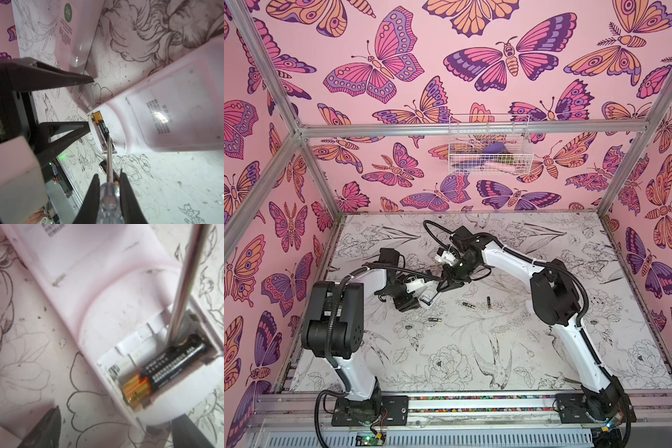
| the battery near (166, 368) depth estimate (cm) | 8.7 |
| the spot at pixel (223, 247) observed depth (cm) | 9.3 |
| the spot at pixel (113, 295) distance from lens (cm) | 7.8 |
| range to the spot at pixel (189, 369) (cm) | 8.5 |
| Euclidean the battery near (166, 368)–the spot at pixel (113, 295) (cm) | 4.0 |
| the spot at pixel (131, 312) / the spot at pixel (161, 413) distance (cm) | 4.5 |
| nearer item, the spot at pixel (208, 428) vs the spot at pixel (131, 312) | spot at pixel (131, 312) |
